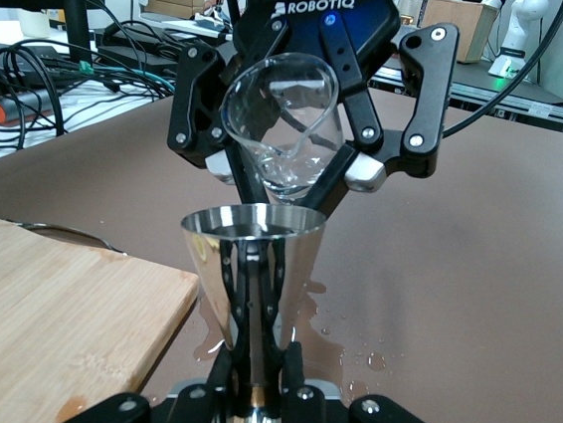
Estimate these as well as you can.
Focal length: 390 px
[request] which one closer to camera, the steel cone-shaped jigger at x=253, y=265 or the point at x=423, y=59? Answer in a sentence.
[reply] Between the steel cone-shaped jigger at x=253, y=265 and the point at x=423, y=59, the one closer to the camera is the steel cone-shaped jigger at x=253, y=265.
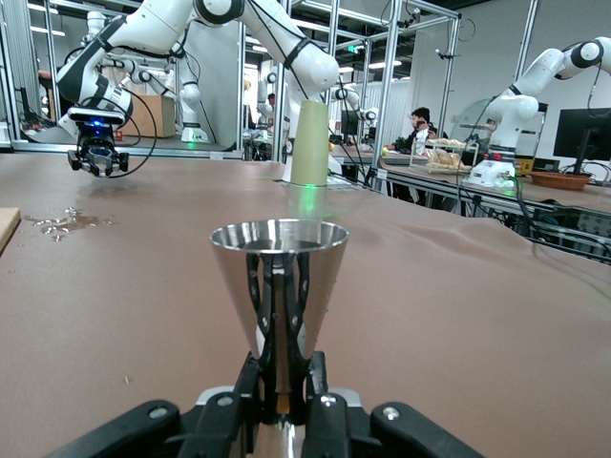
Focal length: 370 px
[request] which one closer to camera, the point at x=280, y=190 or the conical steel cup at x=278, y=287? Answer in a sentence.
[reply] Between the point at x=280, y=190 and the conical steel cup at x=278, y=287, the one closer to the camera is the conical steel cup at x=278, y=287.
